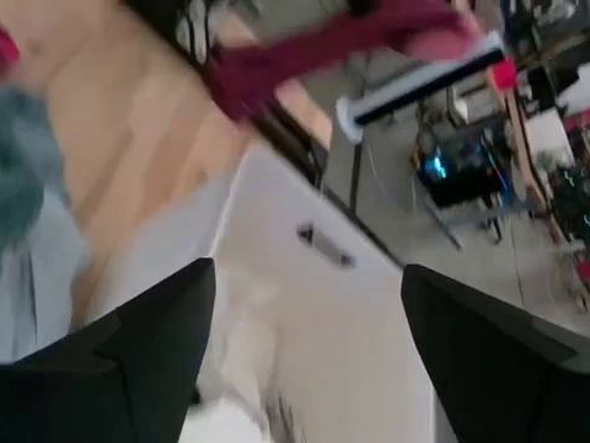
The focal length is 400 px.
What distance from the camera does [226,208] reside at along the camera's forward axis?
25.9 cm

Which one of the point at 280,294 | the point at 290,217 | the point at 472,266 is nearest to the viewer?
the point at 290,217

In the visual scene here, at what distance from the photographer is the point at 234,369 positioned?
0.438 metres

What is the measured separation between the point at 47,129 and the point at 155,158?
127 millimetres

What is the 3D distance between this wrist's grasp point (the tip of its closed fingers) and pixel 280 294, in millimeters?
376

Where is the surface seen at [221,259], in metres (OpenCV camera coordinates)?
(-0.079, 0.040, 0.426)

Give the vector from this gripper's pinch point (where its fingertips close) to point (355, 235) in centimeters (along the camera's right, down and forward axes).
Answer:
(5.3, -0.6, 26.8)

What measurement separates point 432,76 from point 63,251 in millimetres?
2360

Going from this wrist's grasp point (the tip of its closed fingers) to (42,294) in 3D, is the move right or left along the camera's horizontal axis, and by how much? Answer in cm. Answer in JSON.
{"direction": "left", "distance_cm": 18.0}

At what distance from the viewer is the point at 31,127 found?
352 millimetres

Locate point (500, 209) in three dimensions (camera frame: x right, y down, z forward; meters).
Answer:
(1.548, -0.088, 3.122)

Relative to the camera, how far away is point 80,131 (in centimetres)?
41.5

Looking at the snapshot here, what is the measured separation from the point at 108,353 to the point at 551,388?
6.6 cm

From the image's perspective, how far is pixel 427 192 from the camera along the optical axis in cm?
327.7

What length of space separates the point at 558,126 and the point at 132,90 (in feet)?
10.886

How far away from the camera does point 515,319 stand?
0.248ft

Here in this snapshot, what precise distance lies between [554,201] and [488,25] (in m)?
1.335

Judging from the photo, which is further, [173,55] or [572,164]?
[572,164]

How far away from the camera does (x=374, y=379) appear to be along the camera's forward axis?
1.452 feet

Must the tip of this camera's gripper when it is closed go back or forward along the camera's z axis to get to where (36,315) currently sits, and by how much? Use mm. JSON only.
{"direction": "forward", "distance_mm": 146}

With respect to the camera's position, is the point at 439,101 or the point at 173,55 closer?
the point at 173,55

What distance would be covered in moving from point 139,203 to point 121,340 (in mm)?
414

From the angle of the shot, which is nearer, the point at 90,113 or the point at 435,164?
the point at 90,113

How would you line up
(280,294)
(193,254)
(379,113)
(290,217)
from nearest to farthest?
(193,254), (290,217), (280,294), (379,113)

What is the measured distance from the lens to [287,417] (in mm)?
454

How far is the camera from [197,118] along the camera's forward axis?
21.52 inches

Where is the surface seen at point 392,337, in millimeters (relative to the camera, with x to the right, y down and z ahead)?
(108, 129, 453)
